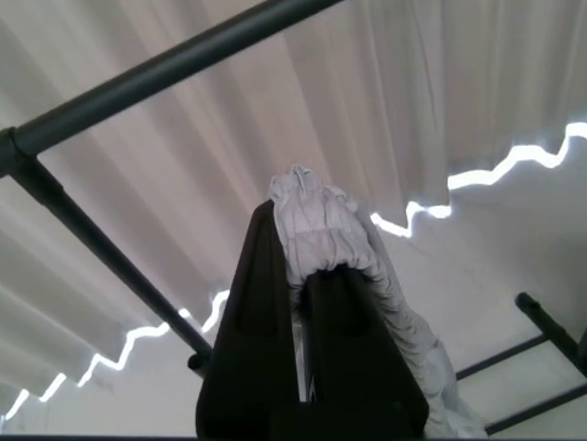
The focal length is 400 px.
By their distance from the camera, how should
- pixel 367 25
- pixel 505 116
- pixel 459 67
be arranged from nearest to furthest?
pixel 367 25 < pixel 459 67 < pixel 505 116

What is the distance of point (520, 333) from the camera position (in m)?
1.183

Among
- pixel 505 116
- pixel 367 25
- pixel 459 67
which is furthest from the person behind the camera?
pixel 505 116

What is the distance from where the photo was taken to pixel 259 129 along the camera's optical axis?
1135 mm

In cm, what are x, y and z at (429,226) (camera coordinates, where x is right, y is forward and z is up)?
(48.7, 150.0, -2.0)

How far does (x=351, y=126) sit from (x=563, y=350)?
0.830 meters

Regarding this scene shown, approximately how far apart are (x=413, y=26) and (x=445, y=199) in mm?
664

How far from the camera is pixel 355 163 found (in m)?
1.340

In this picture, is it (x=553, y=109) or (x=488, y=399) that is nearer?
(x=488, y=399)

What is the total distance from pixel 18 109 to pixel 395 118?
3.295 ft

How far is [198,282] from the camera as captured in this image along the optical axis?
4.690ft

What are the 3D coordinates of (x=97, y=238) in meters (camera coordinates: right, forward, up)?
(-0.189, 0.366, -0.017)

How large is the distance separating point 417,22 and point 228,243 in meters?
0.862

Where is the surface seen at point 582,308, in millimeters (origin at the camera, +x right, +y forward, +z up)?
(795, 1184, -243)

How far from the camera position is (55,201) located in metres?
0.321

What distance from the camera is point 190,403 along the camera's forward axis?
1.293 m

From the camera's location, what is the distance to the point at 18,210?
1.002 meters

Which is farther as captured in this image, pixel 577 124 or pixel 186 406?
pixel 577 124

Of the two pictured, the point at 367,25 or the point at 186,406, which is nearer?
the point at 367,25

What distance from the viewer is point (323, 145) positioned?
123.9 centimetres

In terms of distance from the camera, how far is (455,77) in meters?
1.224

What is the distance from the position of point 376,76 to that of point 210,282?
88.5cm

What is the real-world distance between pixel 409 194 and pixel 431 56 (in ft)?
1.627
